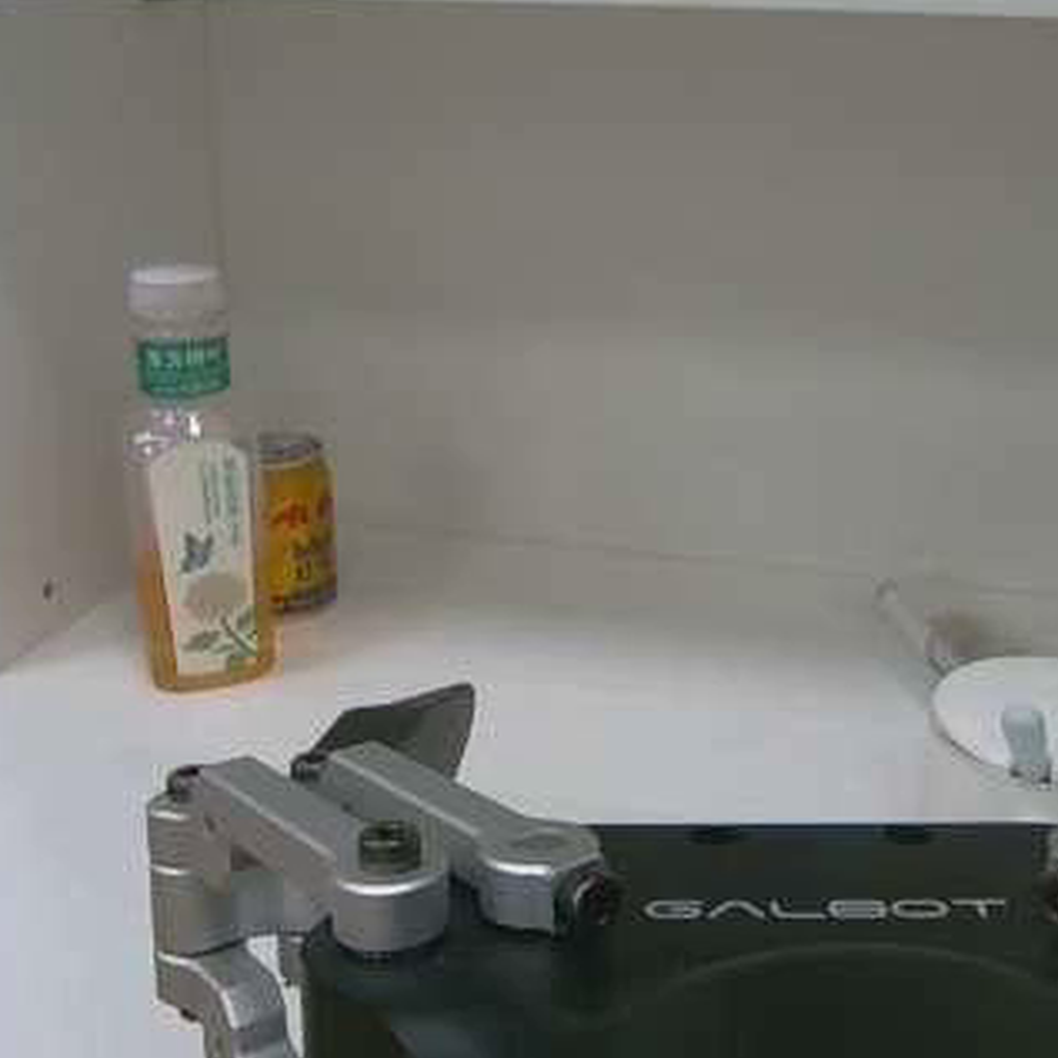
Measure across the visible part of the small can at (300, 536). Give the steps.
True size ≈ 9.8 cm
Edge pixels: (293, 434), (305, 610)
Size in the image = √((305 - 293)² + (610 - 434)²) = 176 px
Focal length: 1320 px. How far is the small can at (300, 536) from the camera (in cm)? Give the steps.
Distance from the camera = focal length · true size / size in the image = 1320 · 9.8 / 176 = 73.5 cm
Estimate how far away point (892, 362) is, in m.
0.759
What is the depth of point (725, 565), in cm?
80.8
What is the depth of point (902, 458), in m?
0.773
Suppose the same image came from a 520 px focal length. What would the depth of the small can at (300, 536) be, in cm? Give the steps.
Distance from the camera = focal length · true size / size in the image = 520 · 9.8 / 176 = 29.0 cm
